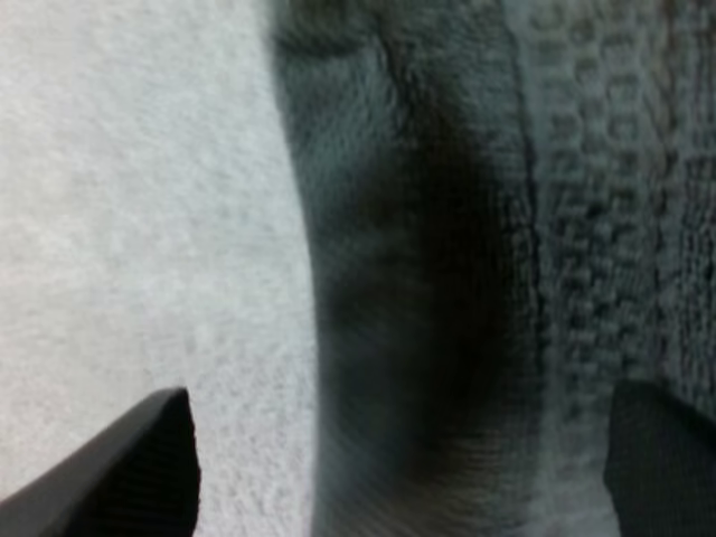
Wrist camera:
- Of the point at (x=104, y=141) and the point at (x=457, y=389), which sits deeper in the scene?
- I'd go with the point at (x=104, y=141).
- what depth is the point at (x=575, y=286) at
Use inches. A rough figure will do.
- Looks like 5 inches.
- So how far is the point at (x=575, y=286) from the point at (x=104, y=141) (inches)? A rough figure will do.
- Close to 6 inches.
